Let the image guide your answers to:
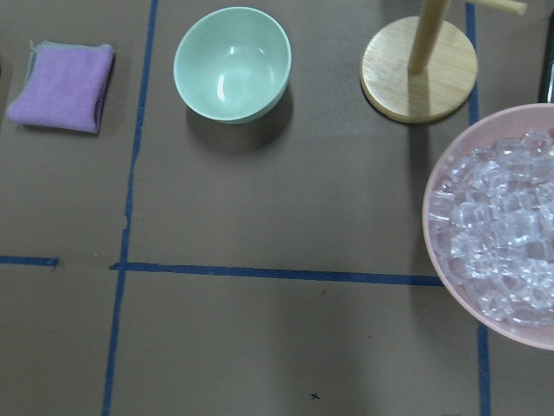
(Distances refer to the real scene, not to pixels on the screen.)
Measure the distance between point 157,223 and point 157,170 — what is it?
0.220 feet

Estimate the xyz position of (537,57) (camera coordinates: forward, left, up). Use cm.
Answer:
(44.6, -29.1, 16.7)

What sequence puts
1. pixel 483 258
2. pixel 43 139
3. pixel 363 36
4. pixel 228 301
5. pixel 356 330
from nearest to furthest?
pixel 483 258, pixel 356 330, pixel 228 301, pixel 363 36, pixel 43 139

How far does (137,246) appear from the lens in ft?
1.597

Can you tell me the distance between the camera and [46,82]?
21.19 inches

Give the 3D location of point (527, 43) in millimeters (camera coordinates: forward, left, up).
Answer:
(451, -282, 184)

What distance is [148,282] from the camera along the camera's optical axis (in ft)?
1.562

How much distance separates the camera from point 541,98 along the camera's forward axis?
0.437 meters

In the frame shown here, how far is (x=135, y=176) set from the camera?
50.5 cm

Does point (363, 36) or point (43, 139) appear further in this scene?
point (43, 139)

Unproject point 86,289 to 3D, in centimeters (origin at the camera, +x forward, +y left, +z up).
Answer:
(48.8, 23.4, -10.1)

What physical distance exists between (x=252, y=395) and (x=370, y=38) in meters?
0.434

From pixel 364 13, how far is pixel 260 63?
0.472ft

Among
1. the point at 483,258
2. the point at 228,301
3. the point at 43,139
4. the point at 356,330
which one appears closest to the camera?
the point at 483,258

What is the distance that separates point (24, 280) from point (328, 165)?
407 millimetres

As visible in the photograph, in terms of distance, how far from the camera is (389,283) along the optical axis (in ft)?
1.407

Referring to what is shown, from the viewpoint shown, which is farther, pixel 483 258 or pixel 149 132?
pixel 149 132

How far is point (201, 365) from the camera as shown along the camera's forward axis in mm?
447

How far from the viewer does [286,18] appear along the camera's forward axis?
1.672ft

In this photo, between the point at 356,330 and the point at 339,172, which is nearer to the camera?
the point at 356,330

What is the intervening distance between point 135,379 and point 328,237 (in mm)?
273

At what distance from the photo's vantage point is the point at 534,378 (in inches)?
15.29

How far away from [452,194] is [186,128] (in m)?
0.319
